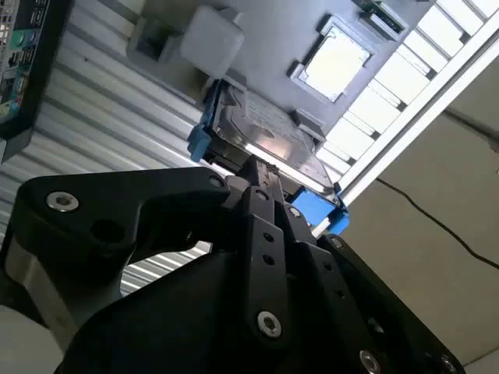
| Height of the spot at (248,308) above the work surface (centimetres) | 27.9 |
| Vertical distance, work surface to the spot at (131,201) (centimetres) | 25.2 |
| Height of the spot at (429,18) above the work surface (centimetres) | 0.0 |
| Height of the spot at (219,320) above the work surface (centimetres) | 27.8 |
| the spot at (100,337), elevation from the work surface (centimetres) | 28.9 |
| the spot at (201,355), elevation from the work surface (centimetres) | 28.7 |
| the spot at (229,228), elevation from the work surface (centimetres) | 23.5 |
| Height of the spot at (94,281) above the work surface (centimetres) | 27.3 |
